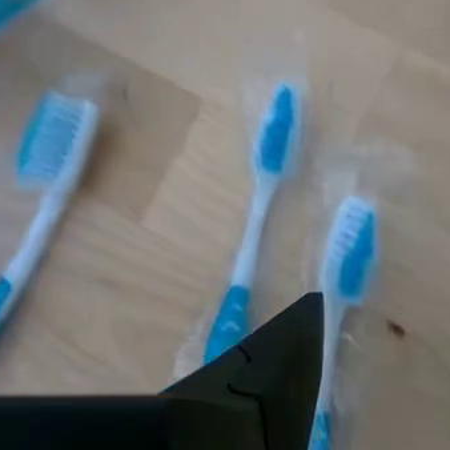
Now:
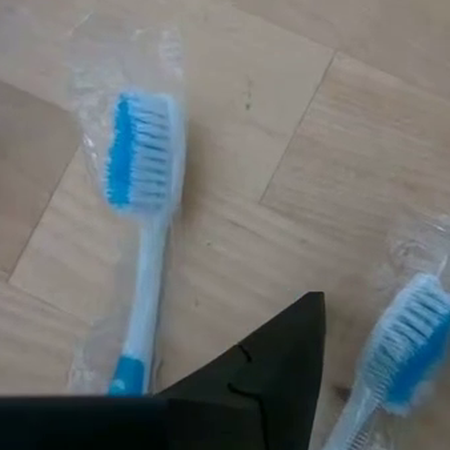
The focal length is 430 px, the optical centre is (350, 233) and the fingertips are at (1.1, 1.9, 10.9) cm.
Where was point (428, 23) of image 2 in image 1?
out of view
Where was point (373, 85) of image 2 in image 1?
[431, 75]
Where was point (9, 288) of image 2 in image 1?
[139, 227]
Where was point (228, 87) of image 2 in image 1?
[314, 73]
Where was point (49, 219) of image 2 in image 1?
[172, 174]
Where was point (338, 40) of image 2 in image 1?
[407, 37]
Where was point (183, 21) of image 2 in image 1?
[287, 18]
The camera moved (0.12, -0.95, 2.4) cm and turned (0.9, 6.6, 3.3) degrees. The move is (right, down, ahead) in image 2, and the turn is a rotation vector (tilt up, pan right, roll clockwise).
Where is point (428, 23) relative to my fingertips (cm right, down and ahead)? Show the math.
Same point in image 1: out of view, so can't triangulate
Depth by eye ≈ 11.4 cm
Right of the camera = (x - centre x) × depth / focal length = (428 - 350) × 11.4 / 430 = 2.1 cm
Down from the camera = (y - centre y) × depth / focal length = (23 - 233) × 11.4 / 430 = -5.6 cm
From the fingertips = (right, down, depth) - fingertips = (2.1, -5.6, 11.4) - (1.1, 1.9, 10.9) = (1.0, -7.5, 0.5) cm
Would the fingertips close on that exact spot? no
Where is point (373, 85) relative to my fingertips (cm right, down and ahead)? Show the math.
Same point in image 1: (431, 75)
Lens distortion: small
Without the rotation = (431, 75) rotated by (-0.9, -6.6, -3.3) degrees = (371, 82)
Shift in y = 82 - 85 = -3 px, too small to triangulate
Depth by eye ≈ 11.3 cm
Right of the camera = (x - centre x) × depth / focal length = (373 - 350) × 11.3 / 430 = 0.6 cm
Down from the camera = (y - centre y) × depth / focal length = (85 - 233) × 11.3 / 430 = -3.9 cm
From the fingertips = (right, down, depth) - fingertips = (0.6, -3.9, 11.3) - (1.1, 1.9, 10.9) = (-0.5, -5.8, 0.4) cm
Would the fingertips close on that exact spot? no
